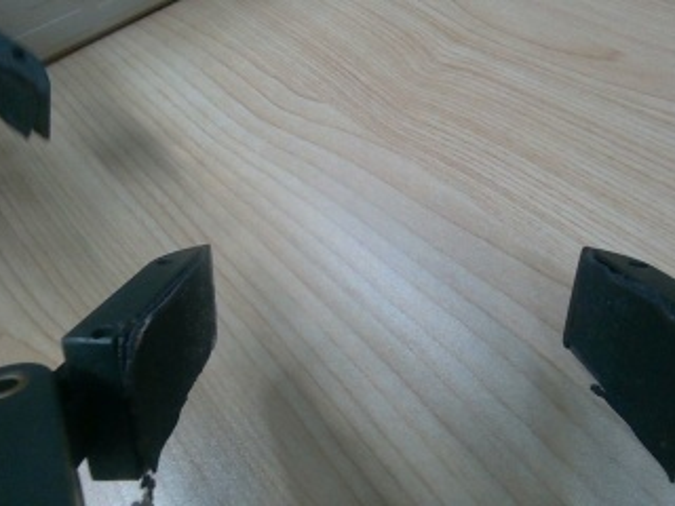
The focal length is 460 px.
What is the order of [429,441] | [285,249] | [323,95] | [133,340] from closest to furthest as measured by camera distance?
[133,340], [429,441], [285,249], [323,95]

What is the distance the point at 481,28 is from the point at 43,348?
7.82 inches

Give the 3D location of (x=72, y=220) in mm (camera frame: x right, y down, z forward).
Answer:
(-89, -11, 155)

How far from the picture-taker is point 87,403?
6.3 centimetres

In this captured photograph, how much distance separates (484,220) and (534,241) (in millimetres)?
15

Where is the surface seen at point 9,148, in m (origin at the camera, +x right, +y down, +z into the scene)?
(-0.129, -0.041, 0.181)

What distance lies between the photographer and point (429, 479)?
9.9 cm

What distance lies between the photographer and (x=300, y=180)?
0.153 metres

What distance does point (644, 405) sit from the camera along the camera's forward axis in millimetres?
72

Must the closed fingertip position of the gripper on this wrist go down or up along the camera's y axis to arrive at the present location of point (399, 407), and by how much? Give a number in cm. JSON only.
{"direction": "down", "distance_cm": 3.0}

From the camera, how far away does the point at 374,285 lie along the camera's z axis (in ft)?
0.418

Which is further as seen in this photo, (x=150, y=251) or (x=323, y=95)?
(x=323, y=95)

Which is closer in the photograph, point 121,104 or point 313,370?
point 313,370

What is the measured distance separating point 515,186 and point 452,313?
49 millimetres

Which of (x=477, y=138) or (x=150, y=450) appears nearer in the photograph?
(x=150, y=450)

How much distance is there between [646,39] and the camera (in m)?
0.176

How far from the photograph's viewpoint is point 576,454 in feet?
0.321

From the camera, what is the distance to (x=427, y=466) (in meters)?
0.100

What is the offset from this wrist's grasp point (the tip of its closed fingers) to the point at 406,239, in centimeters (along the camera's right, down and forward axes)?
(1.0, -1.0, 2.3)

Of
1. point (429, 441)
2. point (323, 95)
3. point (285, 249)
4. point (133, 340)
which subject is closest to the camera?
point (133, 340)

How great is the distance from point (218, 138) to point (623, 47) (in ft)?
0.523

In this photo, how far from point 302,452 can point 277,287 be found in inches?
1.77

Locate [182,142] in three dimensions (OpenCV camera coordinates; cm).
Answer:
(-5.8, -4.1, 17.1)

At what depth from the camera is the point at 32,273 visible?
0.145m

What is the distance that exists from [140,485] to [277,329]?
0.153 feet

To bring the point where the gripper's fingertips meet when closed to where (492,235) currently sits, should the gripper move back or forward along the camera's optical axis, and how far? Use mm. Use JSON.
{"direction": "forward", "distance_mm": 20}

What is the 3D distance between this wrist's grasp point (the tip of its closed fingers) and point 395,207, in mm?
37
